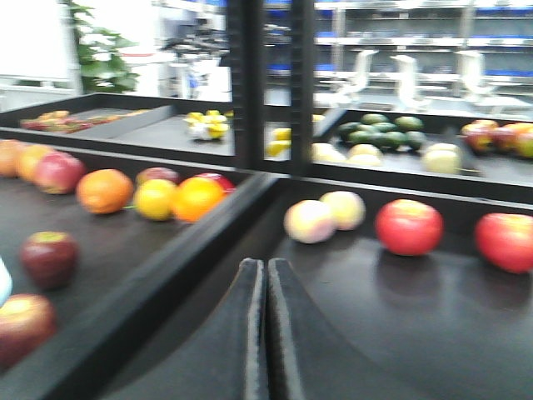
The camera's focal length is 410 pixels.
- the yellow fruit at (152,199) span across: 7.4 cm.
